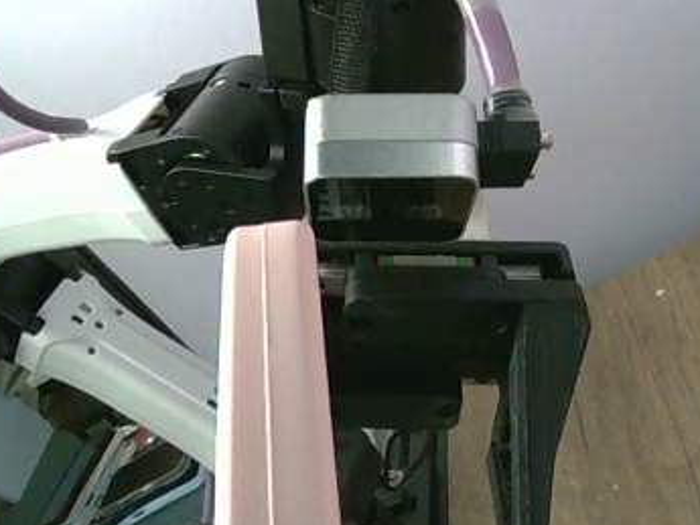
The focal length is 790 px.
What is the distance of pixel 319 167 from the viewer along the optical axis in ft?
0.63

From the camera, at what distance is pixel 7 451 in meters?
3.25

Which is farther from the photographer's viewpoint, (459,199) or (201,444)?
(201,444)

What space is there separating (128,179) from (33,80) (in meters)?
0.47

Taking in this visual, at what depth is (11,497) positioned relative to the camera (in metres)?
3.27

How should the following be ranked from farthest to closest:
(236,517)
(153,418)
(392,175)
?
(153,418) → (392,175) → (236,517)

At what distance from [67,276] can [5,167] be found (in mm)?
121

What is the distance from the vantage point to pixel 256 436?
0.09 metres

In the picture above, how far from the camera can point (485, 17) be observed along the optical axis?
0.21 m

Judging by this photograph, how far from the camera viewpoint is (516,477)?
21.3 cm

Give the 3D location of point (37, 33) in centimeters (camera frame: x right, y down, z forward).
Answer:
(-28.9, -21.2, 71.6)

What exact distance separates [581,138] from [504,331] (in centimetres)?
53.0

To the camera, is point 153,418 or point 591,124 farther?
point 591,124

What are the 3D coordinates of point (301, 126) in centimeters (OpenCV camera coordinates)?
(-2.0, -5.4, 31.5)

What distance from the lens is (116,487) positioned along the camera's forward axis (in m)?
0.94

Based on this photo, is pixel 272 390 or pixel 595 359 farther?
pixel 595 359

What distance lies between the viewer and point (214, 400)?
1.704 feet

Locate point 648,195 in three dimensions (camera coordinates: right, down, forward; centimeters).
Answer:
(27.5, -6.1, 75.5)

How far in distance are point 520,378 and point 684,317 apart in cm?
46.2

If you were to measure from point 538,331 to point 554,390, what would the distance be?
0.056ft

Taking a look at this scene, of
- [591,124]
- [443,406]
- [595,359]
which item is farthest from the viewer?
[591,124]

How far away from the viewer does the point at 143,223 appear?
365mm

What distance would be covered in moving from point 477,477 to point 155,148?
0.42 metres
